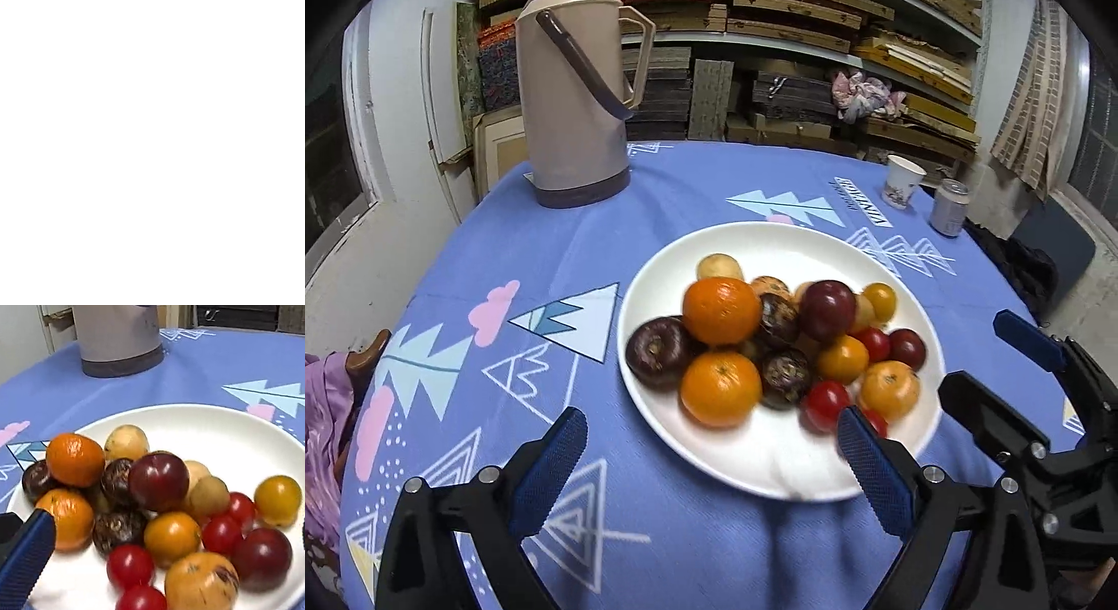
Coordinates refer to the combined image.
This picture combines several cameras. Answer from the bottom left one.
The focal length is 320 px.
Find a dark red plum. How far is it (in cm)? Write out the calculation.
Position in the image: (158, 481)
Opposite edges: (126, 481), (189, 481)
Size in the image = 189 - 126 = 63 px
Physical size: about 4.1 cm
Distance from the camera = focal length * physical size / size in the image = 320 * 4.1 / 63 = 20.8 cm
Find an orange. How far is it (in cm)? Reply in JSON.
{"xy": [74, 459], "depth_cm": 22.0}
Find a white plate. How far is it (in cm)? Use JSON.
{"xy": [225, 421], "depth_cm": 32.3}
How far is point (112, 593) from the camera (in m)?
0.19
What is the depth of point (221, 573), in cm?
16.0
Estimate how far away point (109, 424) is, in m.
0.33
